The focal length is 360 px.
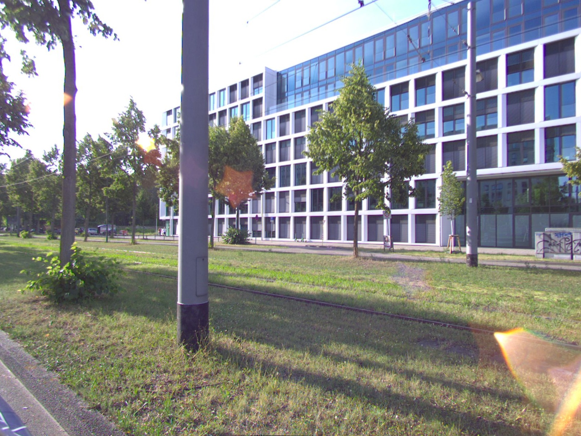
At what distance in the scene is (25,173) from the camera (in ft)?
153

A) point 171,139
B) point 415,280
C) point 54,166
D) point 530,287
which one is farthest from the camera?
point 54,166

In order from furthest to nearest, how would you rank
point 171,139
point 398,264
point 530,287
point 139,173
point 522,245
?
point 522,245
point 139,173
point 171,139
point 398,264
point 530,287

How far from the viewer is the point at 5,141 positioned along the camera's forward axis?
13.6 m

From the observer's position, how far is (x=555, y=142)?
30485 millimetres

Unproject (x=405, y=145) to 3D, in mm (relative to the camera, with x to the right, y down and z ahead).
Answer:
(4337, -2664, 13824)

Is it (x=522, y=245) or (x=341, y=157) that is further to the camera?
(x=522, y=245)

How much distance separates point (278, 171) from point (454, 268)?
39272 mm

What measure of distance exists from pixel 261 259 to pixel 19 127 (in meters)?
10.5

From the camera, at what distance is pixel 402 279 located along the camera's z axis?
32.4 feet

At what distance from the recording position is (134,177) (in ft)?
86.5

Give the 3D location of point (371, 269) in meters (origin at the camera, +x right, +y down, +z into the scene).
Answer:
(2.73, 1.69, 12.36)

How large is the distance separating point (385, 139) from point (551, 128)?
24935 mm

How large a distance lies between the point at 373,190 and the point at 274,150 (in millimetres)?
38086

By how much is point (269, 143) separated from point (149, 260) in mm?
37929

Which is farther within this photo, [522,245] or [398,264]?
[522,245]

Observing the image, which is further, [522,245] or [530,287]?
[522,245]

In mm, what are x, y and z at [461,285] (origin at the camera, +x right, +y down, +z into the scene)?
(4030, 1557, 8724)

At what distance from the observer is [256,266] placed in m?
13.1

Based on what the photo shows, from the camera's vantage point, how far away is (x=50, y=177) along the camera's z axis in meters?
40.1

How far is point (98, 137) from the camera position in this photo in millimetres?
27805

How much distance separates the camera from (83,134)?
34561 millimetres

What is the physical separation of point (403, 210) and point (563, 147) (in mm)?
13807
